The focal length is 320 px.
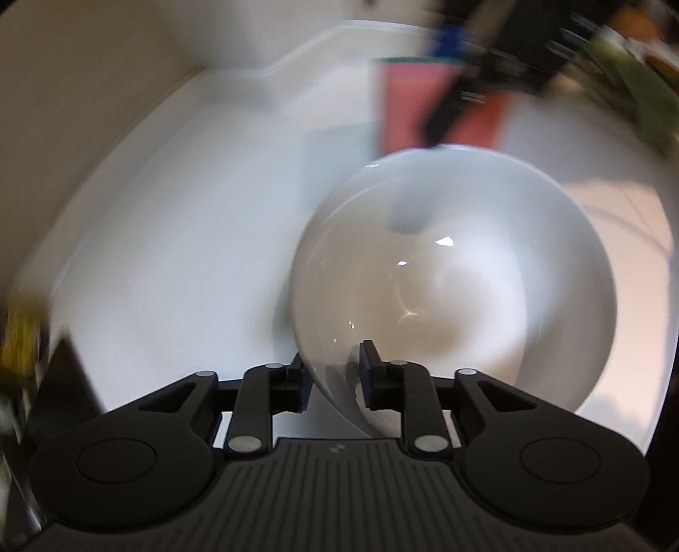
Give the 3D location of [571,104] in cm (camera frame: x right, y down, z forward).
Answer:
(32.1, -24.3, 31.6)

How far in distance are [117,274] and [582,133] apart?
604mm

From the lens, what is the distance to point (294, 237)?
29.2 cm

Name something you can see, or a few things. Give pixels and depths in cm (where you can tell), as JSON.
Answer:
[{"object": "white counter", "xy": [178, 238], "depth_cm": 32.5}, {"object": "sponge", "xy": [407, 110]}, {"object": "white bowl", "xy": [454, 271], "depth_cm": 19.5}]

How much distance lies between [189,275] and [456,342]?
0.254 m

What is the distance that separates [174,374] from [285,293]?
0.130 m

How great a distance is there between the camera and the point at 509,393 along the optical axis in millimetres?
77

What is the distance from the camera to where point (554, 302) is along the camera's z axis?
6.47 inches

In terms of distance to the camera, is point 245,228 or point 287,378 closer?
point 287,378

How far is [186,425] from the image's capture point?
0.062 meters

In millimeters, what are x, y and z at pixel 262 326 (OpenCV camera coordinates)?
(-67, 41, 258)

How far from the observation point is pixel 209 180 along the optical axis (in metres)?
0.356

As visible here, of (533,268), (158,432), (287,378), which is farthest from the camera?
(533,268)

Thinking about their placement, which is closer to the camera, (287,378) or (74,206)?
(287,378)

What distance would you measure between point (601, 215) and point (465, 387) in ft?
0.940

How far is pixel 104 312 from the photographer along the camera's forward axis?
0.993 ft

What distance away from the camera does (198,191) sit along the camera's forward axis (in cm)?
35.3

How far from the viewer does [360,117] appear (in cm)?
35.2
